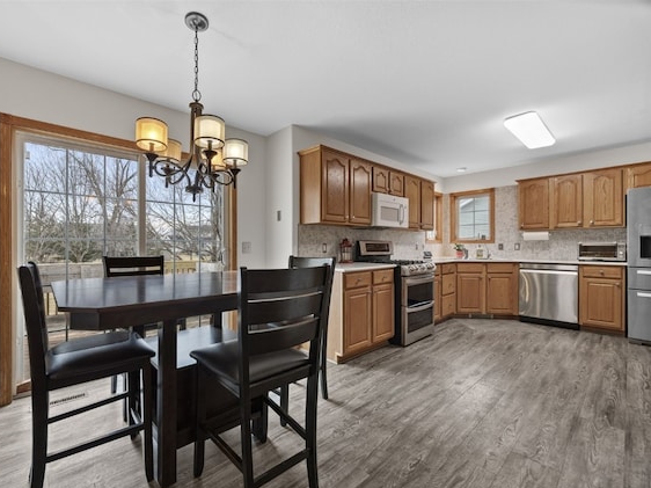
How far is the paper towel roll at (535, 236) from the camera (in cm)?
477.9
